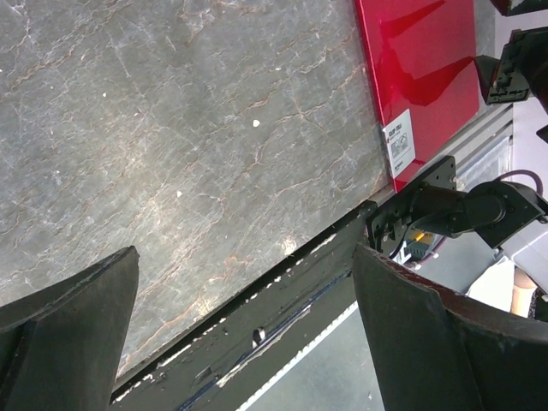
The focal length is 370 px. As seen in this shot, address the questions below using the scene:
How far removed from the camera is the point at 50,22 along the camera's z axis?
229mm

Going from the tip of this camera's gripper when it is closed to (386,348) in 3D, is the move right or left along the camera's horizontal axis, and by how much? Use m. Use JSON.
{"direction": "right", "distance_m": 0.046}

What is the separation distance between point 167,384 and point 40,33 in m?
0.309

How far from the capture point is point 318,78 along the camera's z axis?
1.254 ft

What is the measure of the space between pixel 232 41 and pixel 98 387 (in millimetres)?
284

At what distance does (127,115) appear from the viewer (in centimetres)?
27.1

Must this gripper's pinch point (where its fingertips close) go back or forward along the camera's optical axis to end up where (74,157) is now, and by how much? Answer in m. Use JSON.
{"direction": "forward", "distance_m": 0.106}

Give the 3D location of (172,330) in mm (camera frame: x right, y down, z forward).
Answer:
(-95, 116, 338)

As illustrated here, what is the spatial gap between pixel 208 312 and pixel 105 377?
0.836 ft

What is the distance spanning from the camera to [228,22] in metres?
0.307

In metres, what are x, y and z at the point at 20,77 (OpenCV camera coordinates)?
(-0.162, -0.082, 0.225)

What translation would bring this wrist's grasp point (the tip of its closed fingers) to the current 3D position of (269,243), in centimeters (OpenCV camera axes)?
(0.6, 2.1, 24.1)

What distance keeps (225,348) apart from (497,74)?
45.9cm

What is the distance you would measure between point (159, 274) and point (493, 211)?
36.3 cm

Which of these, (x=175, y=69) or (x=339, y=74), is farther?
(x=339, y=74)

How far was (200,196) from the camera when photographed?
1.069 ft

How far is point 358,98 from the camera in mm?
426

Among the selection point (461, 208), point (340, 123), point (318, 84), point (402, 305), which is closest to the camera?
point (402, 305)

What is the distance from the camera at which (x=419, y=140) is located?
509mm

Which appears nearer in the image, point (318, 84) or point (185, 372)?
point (185, 372)

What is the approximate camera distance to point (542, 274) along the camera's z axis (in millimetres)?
403

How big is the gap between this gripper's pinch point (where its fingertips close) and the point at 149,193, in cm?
17.5

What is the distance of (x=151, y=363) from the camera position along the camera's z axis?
33.1cm

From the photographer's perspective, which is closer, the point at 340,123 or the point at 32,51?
the point at 32,51

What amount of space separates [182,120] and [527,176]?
0.684 metres

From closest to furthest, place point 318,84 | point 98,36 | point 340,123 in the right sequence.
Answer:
point 98,36 → point 318,84 → point 340,123

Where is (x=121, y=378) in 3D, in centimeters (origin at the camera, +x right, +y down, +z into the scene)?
(-13.5, 15.3, 31.5)
